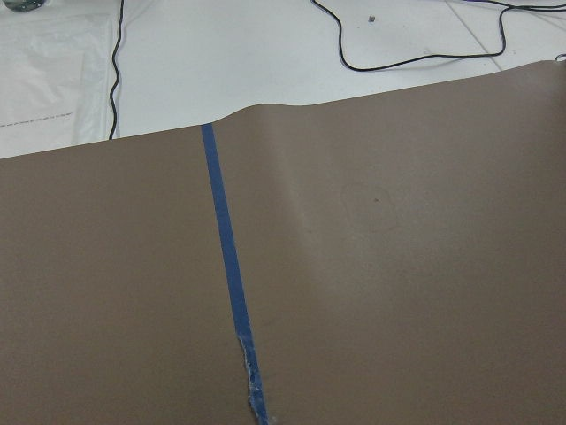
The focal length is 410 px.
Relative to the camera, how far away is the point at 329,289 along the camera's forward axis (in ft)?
0.940

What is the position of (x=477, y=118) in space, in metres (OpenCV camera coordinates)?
(0.176, -0.088, 0.374)

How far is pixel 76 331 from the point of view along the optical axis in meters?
0.273

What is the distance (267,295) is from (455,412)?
0.135 metres

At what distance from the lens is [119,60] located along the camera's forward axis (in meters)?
0.590

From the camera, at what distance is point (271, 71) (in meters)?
0.576

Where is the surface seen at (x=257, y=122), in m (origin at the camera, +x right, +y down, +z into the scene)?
(-0.023, -0.083, 0.372)

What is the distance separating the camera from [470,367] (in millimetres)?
257

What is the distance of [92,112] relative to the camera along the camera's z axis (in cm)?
53.2

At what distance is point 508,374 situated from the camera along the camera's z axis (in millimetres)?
254

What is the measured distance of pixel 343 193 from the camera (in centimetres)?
33.1

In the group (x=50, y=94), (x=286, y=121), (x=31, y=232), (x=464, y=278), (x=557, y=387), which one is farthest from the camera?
(x=50, y=94)

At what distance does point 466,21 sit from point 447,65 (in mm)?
114

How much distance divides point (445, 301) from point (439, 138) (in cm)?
15.2

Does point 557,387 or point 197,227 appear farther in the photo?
point 197,227

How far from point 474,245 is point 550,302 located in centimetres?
6.0

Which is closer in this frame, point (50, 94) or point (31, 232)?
point (31, 232)

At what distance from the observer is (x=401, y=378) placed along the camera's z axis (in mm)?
254

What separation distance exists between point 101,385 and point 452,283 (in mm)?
240

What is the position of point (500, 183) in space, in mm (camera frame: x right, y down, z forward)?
(176, -25, 334)

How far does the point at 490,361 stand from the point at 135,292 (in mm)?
238

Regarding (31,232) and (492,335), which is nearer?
(492,335)

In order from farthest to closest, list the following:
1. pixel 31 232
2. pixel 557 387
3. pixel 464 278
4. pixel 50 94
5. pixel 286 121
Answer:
pixel 50 94, pixel 286 121, pixel 31 232, pixel 464 278, pixel 557 387
